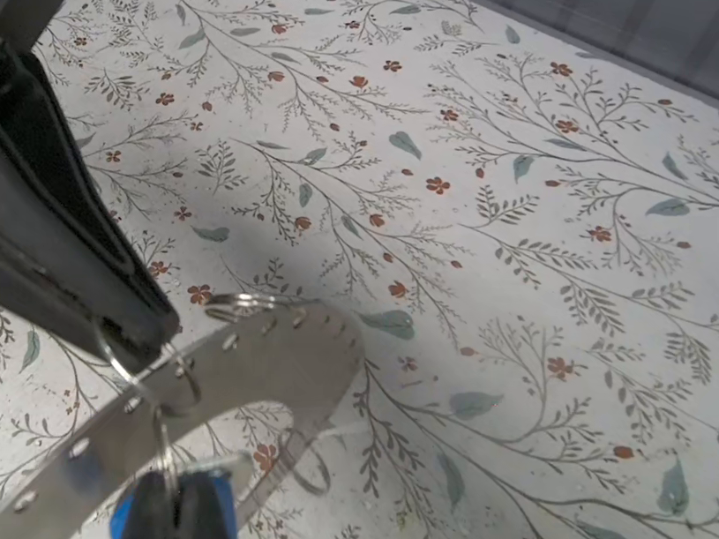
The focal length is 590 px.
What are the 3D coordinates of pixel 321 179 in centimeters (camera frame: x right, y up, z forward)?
(-3.2, 6.6, 46.9)

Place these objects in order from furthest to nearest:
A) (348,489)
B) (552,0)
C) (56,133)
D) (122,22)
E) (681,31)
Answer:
1. (552,0)
2. (681,31)
3. (122,22)
4. (348,489)
5. (56,133)

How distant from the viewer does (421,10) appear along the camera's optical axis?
2.059 feet

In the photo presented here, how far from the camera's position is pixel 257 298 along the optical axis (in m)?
0.40

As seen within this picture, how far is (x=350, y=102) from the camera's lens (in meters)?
0.53

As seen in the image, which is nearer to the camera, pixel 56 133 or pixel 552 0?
pixel 56 133

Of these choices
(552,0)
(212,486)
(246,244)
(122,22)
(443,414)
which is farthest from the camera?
(552,0)

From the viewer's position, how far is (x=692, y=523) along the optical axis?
376 millimetres

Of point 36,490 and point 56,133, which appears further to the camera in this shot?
point 56,133

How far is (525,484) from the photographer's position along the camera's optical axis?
1.205ft

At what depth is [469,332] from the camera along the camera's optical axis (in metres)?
0.41

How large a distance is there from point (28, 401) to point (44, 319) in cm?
28.0

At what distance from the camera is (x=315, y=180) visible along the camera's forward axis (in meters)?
0.47

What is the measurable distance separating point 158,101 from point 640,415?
391 mm

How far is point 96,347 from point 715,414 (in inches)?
15.55

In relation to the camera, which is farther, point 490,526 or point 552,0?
point 552,0

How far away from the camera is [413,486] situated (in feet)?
1.16

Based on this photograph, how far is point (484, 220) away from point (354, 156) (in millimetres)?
103

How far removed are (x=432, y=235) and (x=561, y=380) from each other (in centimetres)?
11.1

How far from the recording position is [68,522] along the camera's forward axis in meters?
0.10

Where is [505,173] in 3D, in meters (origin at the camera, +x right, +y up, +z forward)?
(0.104, 0.073, 0.503)

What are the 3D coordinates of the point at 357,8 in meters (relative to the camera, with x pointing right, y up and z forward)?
(-0.002, 0.255, 0.615)

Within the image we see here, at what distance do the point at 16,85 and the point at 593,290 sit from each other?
40.1cm
